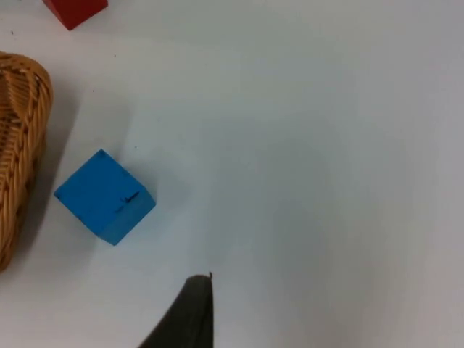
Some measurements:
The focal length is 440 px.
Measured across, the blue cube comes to 64 mm.
